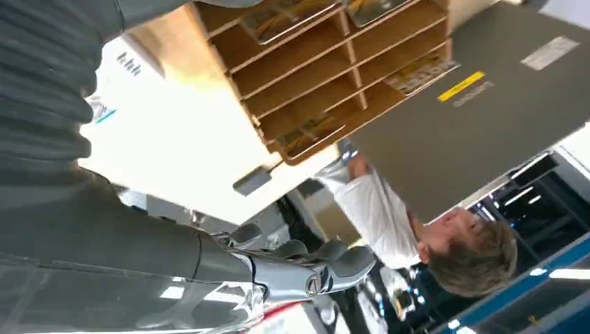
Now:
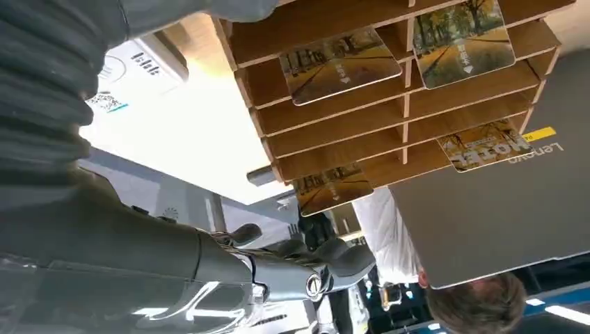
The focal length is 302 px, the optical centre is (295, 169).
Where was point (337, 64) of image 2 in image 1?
[286, 13]
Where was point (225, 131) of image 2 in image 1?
[205, 138]
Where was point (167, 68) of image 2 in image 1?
[147, 66]
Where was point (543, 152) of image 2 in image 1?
[480, 91]
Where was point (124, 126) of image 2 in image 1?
[113, 144]
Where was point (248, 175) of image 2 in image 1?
[235, 185]
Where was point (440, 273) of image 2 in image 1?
[426, 210]
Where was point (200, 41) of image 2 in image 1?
[169, 46]
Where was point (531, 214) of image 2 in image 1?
[485, 141]
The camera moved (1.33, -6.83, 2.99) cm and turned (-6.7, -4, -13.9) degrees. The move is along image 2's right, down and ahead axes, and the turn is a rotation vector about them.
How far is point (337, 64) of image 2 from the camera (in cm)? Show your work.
Match in image 1: (286, 13)
Lens distortion: small
Corrected for the turn = (286, 13) rotated by (6.7, 4, 13.9) degrees = (352, -30)
Parallax in y = -30 − 64 = -94 px
Pixels from centre = -30 − 169 = -199 px
Depth = (focal length × move down − pixels from centre × move ahead) / parallax = (302 × (-6.83) − (-199) × 2.99) / (-94) = (-2062.66 − (-595.01)) / (-94) = -1467.65 / (-94) = 15.6 cm
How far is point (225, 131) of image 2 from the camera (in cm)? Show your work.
Match in image 1: (205, 138)
Lens distortion: small
Corrected for the turn = (205, 138) rotated by (6.7, 4, 13.9) degrees = (240, 84)
Parallax in y = 84 − 131 = -47 px
Pixels from centre = 84 − 169 = -85 px
Depth = (focal length × move down − pixels from centre × move ahead) / parallax = (302 × (-6.83) − (-85) × 2.99) / (-47) = (-2062.66 − (-254.15)) / (-47) = -1808.51 / (-47) = 38.5 cm
